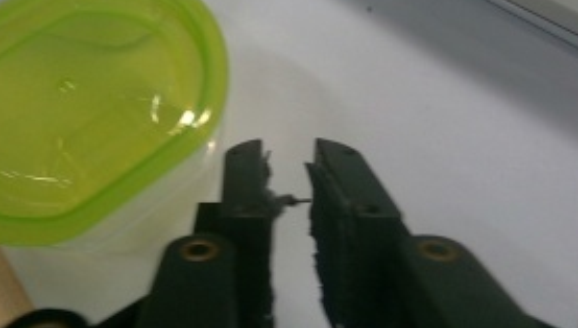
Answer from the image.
Find the real distance, not the image one, between the green lid at (63,99) and the spot at (94,95). Give it in mm. Answer: 12
Which of these two is further from the camera: the spot at (341,303), the green lid at (63,99)? Answer: green lid at (63,99)
From the camera's point of view, is the spot at (412,303) more than 100 millimetres away? Answer: no
